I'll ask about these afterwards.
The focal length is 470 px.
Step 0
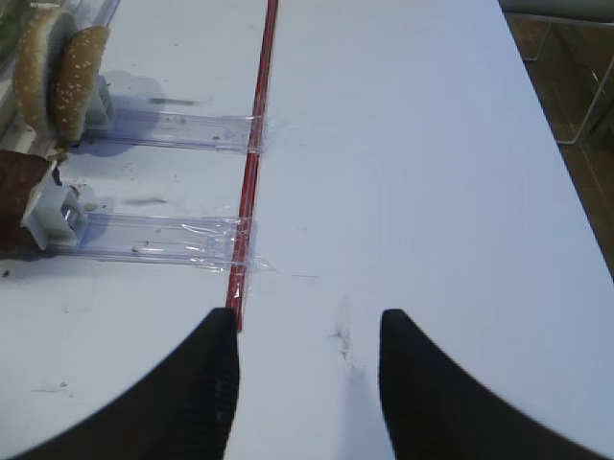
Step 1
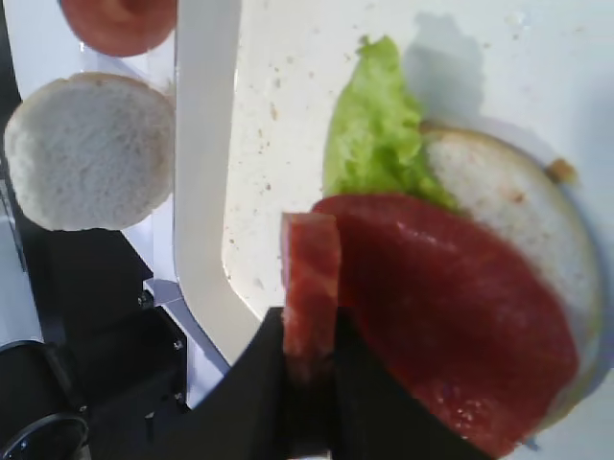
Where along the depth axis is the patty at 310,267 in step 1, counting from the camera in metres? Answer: 0.089m
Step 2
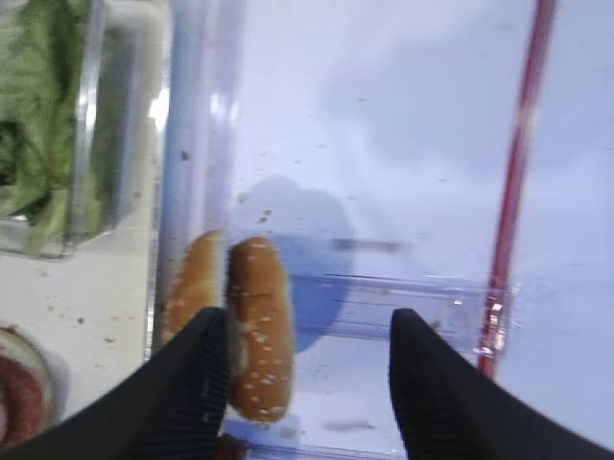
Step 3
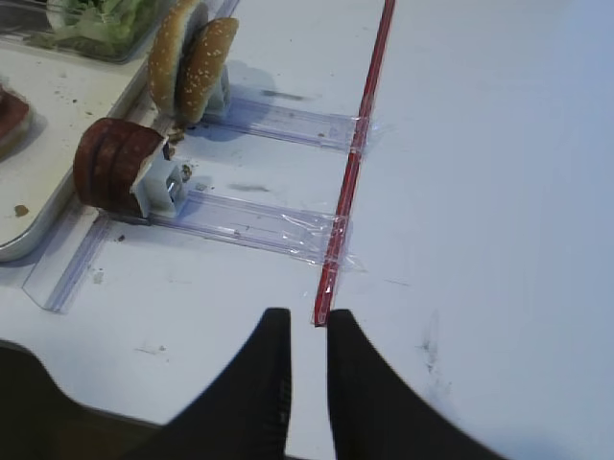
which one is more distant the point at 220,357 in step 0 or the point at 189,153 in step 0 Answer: the point at 189,153 in step 0
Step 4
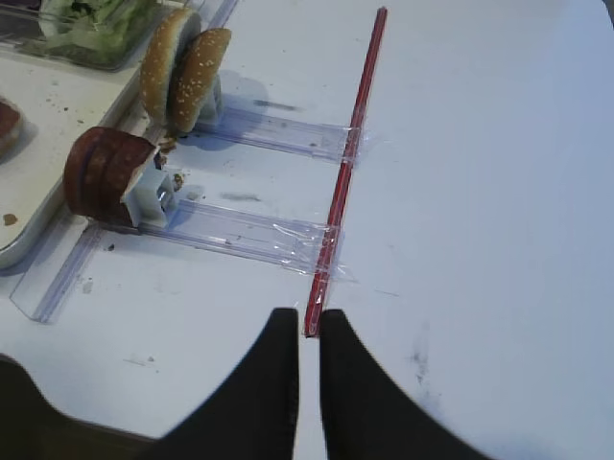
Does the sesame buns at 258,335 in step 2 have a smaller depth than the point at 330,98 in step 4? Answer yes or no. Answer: yes
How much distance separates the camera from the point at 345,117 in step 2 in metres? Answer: 0.263m
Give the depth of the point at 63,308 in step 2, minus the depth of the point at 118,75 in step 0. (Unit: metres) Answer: -0.133m
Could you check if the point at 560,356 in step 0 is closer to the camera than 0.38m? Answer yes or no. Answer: yes
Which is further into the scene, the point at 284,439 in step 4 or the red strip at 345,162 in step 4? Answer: the red strip at 345,162 in step 4
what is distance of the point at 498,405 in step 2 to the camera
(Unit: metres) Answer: 0.076m
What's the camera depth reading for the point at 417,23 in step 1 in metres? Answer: 0.132m
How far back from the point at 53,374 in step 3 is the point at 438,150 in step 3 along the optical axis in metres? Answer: 0.117m
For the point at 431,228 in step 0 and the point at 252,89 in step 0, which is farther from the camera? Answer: the point at 252,89 in step 0
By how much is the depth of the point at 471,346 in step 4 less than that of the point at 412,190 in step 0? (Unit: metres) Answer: 0.072m
